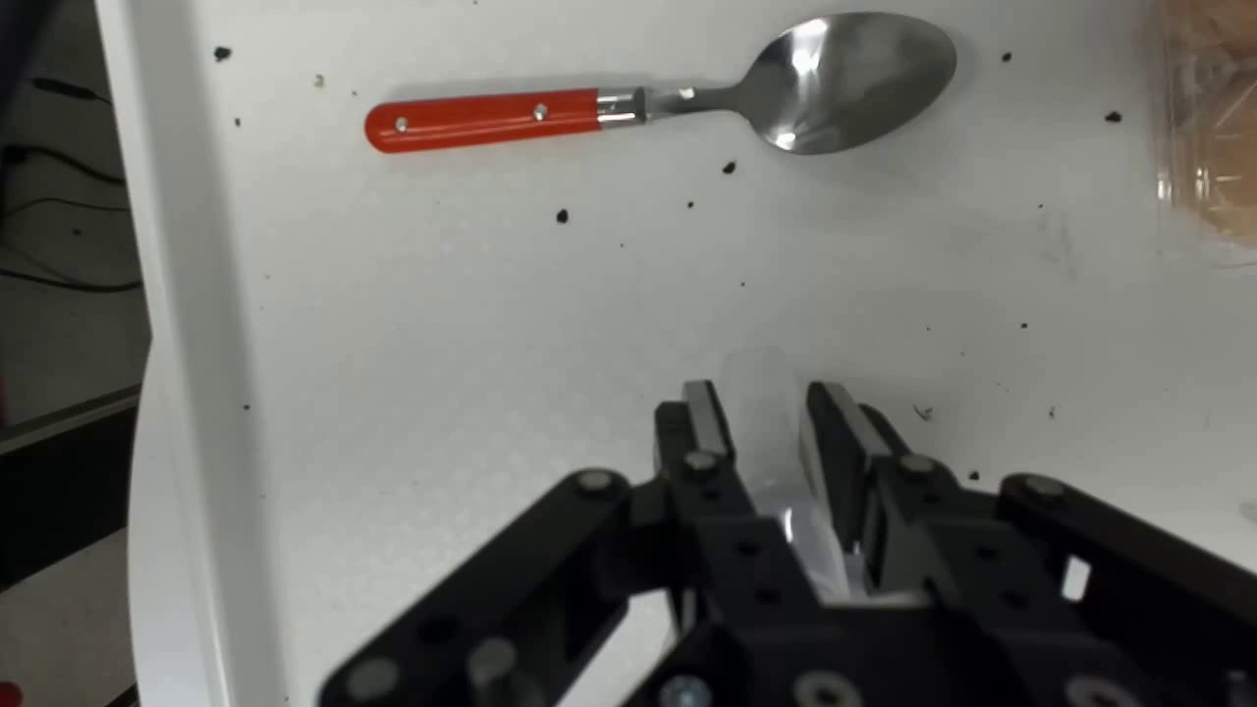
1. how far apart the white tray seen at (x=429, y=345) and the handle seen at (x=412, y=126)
around 8.1 cm
